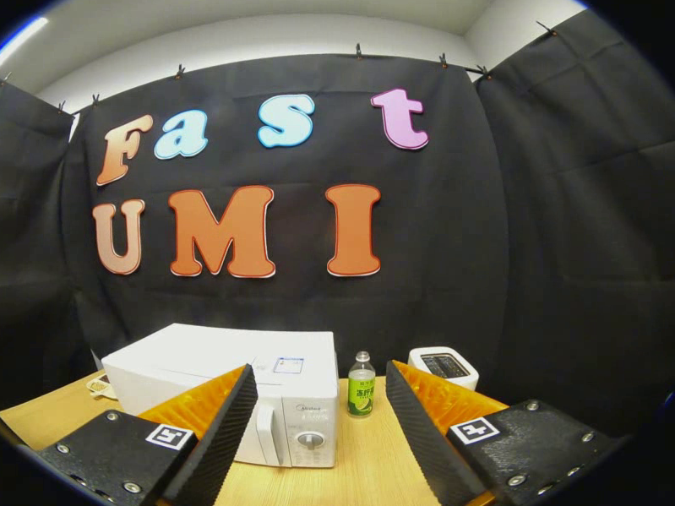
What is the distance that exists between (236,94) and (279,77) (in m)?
0.189

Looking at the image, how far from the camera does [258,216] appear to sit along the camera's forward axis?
0.843 meters

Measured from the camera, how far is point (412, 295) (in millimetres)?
860

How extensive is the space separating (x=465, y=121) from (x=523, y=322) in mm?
887

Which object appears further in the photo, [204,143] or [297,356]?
[204,143]

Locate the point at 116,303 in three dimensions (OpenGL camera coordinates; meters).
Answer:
(-0.904, -0.247, -0.824)

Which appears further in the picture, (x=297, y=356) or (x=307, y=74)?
(x=307, y=74)

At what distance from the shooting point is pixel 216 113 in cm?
81.8

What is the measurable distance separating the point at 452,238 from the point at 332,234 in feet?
1.340

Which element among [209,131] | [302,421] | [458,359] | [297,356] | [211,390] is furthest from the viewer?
[209,131]

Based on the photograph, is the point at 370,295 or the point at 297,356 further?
the point at 370,295

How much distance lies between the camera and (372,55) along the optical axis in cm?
89.3

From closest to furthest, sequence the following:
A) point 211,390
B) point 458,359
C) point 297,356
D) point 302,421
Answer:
point 211,390, point 302,421, point 297,356, point 458,359

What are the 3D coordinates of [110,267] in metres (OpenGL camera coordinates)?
(-0.908, -0.073, -0.806)

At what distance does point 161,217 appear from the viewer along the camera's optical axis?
81.3 cm

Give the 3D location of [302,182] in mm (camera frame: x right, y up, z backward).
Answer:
(-113, 258, -845)

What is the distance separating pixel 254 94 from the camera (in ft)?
2.737

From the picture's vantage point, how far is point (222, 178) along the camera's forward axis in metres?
0.829

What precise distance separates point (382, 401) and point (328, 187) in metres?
0.744

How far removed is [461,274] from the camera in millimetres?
859

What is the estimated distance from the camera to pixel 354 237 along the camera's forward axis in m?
0.844

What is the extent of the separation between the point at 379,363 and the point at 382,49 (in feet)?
5.038

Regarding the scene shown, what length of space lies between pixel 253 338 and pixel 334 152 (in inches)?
27.35
